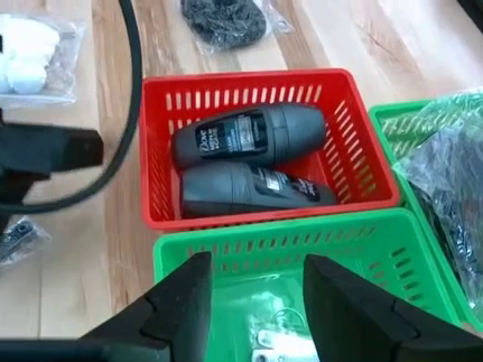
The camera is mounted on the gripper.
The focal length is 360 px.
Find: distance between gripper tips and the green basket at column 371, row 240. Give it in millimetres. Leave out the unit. 149
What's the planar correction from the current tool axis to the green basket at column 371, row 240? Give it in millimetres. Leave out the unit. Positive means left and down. [-84, +48]
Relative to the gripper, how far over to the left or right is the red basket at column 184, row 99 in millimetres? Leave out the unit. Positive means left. +40
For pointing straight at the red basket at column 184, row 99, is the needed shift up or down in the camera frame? up
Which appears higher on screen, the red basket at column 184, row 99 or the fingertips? the red basket at column 184, row 99
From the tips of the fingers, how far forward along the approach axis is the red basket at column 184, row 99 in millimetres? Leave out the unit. 176
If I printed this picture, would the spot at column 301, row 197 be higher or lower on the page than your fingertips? higher
